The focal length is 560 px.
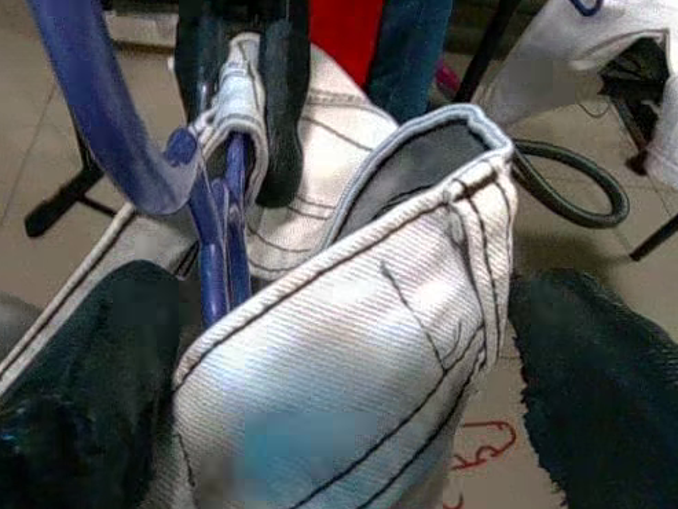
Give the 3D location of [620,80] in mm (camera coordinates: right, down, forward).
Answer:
(324, -201, 651)

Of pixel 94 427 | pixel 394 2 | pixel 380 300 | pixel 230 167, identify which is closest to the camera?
pixel 94 427

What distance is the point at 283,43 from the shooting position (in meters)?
0.17

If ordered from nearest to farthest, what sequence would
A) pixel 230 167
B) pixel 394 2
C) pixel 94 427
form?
pixel 94 427, pixel 230 167, pixel 394 2

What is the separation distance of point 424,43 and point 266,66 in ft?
1.75

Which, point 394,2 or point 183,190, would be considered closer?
point 183,190

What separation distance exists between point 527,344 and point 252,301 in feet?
0.14

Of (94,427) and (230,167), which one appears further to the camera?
(230,167)

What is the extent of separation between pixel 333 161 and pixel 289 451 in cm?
11.8

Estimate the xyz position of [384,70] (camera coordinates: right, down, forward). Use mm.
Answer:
(56, -231, 696)

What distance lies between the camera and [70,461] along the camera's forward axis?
60 millimetres

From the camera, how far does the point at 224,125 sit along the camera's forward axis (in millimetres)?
134

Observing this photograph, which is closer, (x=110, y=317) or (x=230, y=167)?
(x=110, y=317)

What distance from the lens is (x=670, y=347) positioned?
0.237 ft

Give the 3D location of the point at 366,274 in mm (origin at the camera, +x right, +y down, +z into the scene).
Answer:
(4, 3, 87)

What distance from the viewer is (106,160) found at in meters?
0.07

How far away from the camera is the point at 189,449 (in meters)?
0.08

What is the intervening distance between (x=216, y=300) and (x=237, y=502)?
3.6cm

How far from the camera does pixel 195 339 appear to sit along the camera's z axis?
0.09m

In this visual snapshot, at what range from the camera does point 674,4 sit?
2.143 ft

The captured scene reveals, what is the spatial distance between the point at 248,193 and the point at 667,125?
0.54m

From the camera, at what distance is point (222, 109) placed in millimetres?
141
